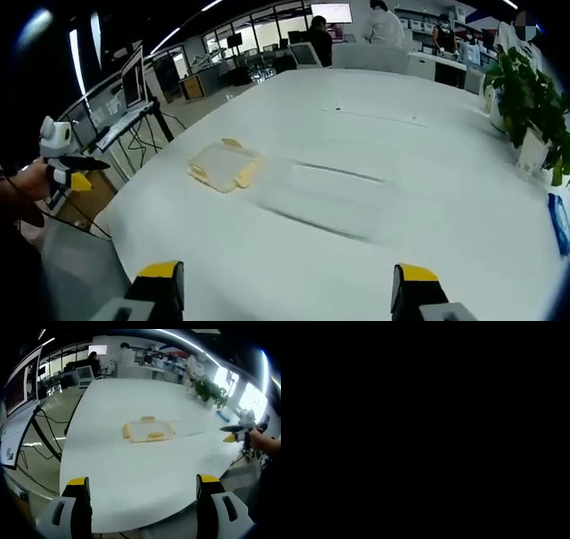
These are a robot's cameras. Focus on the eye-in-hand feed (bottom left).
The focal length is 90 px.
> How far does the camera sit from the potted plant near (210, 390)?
Around 60.4 cm.
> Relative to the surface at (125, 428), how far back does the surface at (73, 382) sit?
About 215.5 cm further away.
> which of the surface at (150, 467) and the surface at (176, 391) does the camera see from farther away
I think the surface at (176, 391).
